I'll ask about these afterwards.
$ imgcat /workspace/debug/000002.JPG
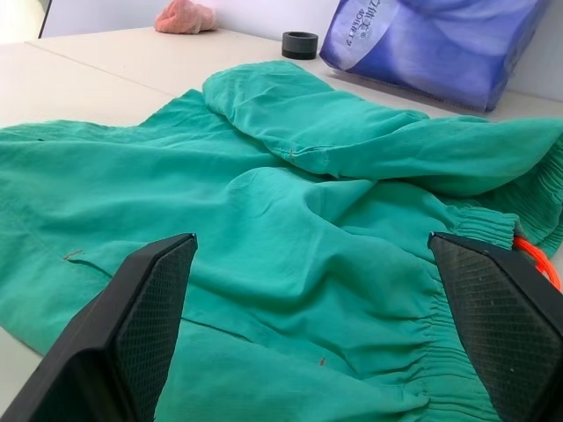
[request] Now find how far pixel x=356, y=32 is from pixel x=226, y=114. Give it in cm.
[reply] 27.3cm.
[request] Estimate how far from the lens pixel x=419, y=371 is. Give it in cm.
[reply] 13.1cm.
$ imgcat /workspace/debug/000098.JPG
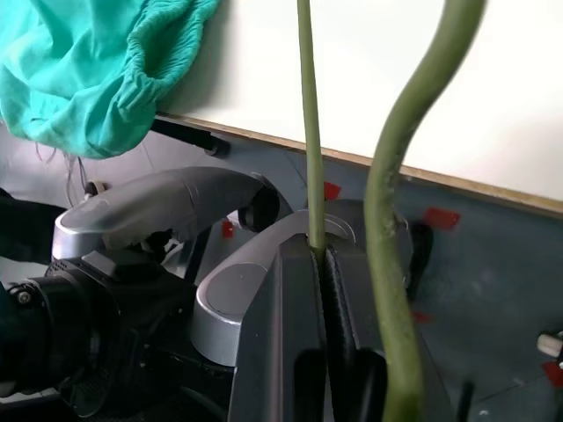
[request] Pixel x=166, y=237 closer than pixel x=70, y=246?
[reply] No.
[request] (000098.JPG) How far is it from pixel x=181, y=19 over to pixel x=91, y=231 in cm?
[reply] 25.1cm.
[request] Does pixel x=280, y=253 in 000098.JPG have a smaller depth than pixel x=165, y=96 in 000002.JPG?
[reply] Yes.
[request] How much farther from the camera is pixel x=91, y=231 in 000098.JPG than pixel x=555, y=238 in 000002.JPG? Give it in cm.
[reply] 14.2cm.
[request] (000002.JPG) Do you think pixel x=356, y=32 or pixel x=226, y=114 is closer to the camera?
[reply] Pixel x=226, y=114.
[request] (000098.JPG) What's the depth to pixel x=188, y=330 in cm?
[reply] 26.4cm.
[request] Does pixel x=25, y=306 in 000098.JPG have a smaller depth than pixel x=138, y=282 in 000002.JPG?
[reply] No.
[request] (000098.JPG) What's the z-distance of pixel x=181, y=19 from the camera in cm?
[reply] 18.9cm.
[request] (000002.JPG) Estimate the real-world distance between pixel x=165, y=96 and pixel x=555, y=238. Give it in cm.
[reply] 39.7cm.
